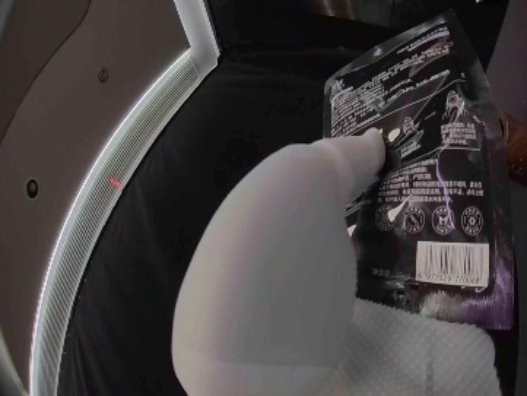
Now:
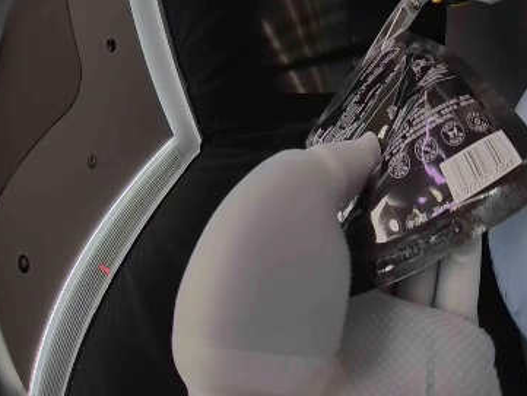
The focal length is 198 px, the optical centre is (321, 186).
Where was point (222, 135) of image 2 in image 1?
[242, 49]
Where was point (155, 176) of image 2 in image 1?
[169, 88]
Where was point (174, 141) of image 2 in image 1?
[190, 52]
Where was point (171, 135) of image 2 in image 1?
[188, 46]
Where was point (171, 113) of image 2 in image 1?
[189, 23]
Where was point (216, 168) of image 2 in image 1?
[233, 84]
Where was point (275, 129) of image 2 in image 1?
[298, 50]
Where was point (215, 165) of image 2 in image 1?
[232, 80]
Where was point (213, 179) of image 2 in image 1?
[229, 94]
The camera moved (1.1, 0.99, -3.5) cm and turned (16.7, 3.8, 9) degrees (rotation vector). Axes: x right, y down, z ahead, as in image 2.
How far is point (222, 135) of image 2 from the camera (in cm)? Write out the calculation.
In image 1: (242, 49)
Lens distortion: too large to triangulate
Depth ≈ 141.4 cm
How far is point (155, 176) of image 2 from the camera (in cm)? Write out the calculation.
In image 1: (169, 88)
Lens distortion: too large to triangulate
Depth ≈ 108.9 cm
